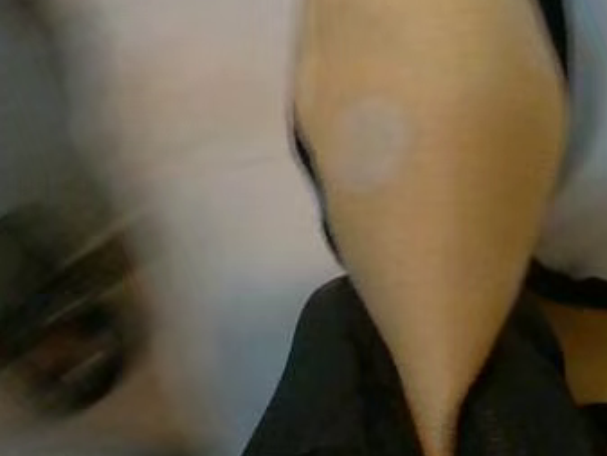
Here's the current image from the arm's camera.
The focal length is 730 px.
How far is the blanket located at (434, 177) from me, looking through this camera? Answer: 67 millimeters
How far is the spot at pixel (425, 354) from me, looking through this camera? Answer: 64 millimeters
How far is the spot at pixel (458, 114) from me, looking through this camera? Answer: 69 millimeters
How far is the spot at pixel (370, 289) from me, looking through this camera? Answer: 68 millimeters
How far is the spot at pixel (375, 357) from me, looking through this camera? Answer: 65 millimeters
